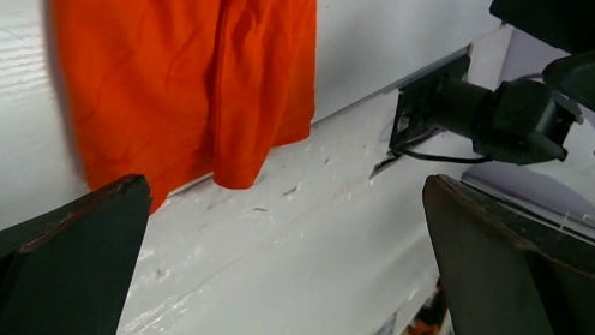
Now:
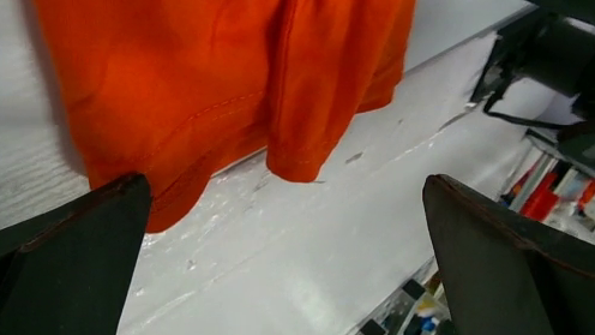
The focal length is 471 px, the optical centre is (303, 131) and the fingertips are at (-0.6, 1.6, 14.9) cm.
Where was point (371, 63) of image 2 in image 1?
[281, 99]
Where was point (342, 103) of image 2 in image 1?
[264, 128]
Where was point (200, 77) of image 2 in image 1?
[161, 107]
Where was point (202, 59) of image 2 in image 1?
[161, 94]
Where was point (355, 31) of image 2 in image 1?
[267, 77]
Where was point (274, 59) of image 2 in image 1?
[211, 97]
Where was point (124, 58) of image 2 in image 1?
[110, 91]
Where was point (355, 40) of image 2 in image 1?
[268, 83]
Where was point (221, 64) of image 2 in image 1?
[174, 99]
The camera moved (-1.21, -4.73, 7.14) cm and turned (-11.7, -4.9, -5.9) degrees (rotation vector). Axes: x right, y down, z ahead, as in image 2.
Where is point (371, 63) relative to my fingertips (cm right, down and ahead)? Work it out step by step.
In image 1: (281, 99)
Lens distortion: small
With the camera's turn undone = (281, 99) rotated by (11.7, 4.9, 5.9) degrees = (330, 0)
Shift in y = 0 - 63 = -63 px
Pixels from centre = 0 - 131 = -131 px
Depth = (focal length · move down - pixels from centre · move ahead) / shift = (471 · (-4.73) - (-131) · 7.14) / (-63) = (-2227.83 - (-935.34)) / (-63) = -1292.49 / (-63) = 20.5 cm
Right of the camera = (x - centre x) · depth / focal length = (371 - 303) · 20.5 / 471 = 3.0 cm
Down from the camera = (y - centre y) · depth / focal length = (63 - 131) · 20.5 / 471 = -3.0 cm
From the fingertips = (right, down, depth) - fingertips = (3.0, -3.0, 20.5) - (-0.6, 1.6, 14.9) = (3.6, -4.6, 5.6) cm
Between the fingers? no
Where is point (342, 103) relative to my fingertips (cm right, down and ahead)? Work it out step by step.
In image 1: (264, 128)
Lens distortion: small
With the camera's turn undone = (264, 128) rotated by (11.7, 4.9, 5.9) degrees = (310, 29)
Shift in y = 29 - 103 = -74 px
Pixels from centre = 29 - 131 = -102 px
Depth = (focal length · move down - pixels from centre · move ahead) / shift = (471 · (-4.73) - (-102) · 7.14) / (-74) = (-2227.83 - (-728.28)) / (-74) = -1499.55 / (-74) = 20.3 cm
Right of the camera = (x - centre x) · depth / focal length = (342 - 303) · 20.3 / 471 = 1.7 cm
Down from the camera = (y - centre y) · depth / focal length = (103 - 131) · 20.3 / 471 = -1.2 cm
From the fingertips = (right, down, depth) - fingertips = (1.7, -1.2, 20.3) - (-0.6, 1.6, 14.9) = (2.3, -2.8, 5.4) cm
Between the fingers? no
